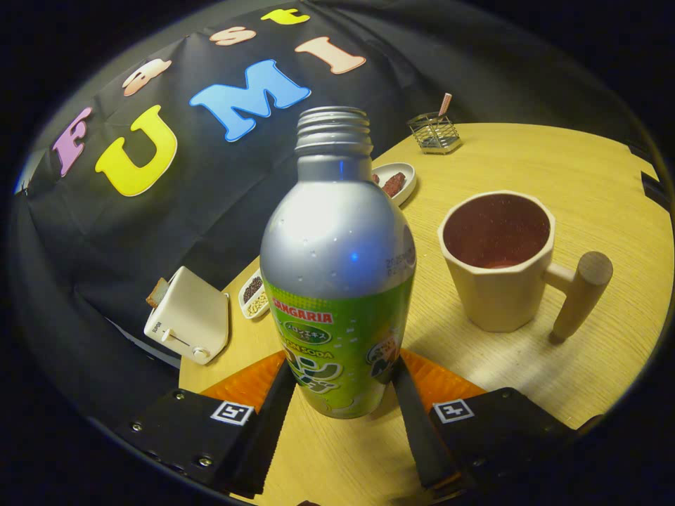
The camera is separated from the small dish near x=253, y=293 by 425 millimeters.
The orange coaster near x=242, y=385 appears at a camera distance of 91 millimeters.
Between the uncapped silver bottle near x=337, y=259 and the white toaster near x=188, y=316, the one lying at greater depth is the white toaster.
Relative to the camera, pixel x=361, y=146 sits at a depth of 75 millimeters.
Out of pixel x=333, y=393 and pixel x=448, y=398, closest to the camera is pixel x=448, y=398.
